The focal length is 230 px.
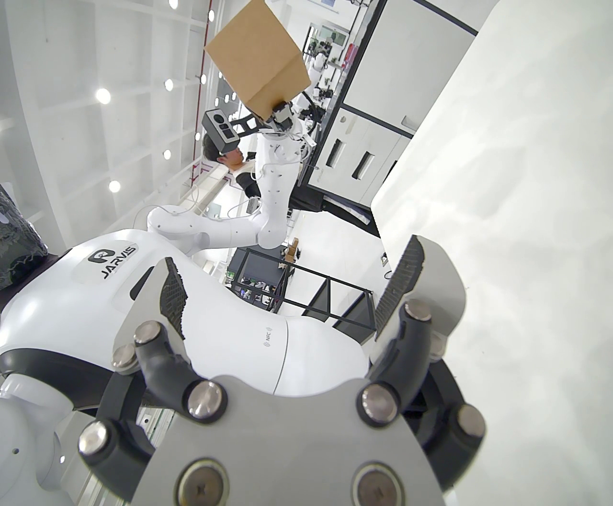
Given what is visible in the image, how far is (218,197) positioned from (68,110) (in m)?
3.374

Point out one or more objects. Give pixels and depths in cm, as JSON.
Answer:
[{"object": "carton", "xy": [259, 62], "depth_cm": 23.8}]

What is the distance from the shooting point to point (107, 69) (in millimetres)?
3601

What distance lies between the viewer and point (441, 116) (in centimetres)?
52.9

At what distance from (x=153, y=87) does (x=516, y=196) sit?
6188 millimetres

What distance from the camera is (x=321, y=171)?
104.8 centimetres

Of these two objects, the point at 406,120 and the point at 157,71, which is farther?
the point at 157,71

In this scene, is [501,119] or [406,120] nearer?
[501,119]

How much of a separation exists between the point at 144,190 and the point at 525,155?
6476mm

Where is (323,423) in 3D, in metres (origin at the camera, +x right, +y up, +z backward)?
(0.007, -0.044, -0.053)

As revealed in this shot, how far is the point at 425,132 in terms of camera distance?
22.80 inches

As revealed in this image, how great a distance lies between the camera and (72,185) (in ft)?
12.305

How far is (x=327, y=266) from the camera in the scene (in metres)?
3.631

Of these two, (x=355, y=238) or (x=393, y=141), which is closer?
(x=393, y=141)

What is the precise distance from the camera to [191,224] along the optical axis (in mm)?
575

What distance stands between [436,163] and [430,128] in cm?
13.0

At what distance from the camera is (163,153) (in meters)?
5.451

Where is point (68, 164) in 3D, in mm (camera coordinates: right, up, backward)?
(-3730, 1275, -3594)
